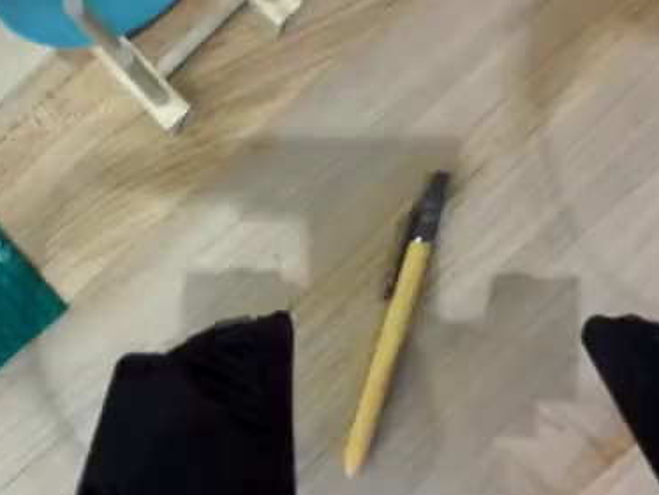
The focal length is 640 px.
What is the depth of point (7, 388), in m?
0.306
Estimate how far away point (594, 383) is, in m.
0.301
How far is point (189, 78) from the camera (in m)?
0.298
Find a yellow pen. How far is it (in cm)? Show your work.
Position in the image: (402, 291)
Endpoints: (345, 473), (441, 171)
Apparent size = sqrt((441 - 345)**2 + (473 - 171)**2) = 317 px
Actual size ~ 14.6 cm
Depth = focal length * actual size / apparent size = 640 * 14.6 / 317 = 29.5 cm
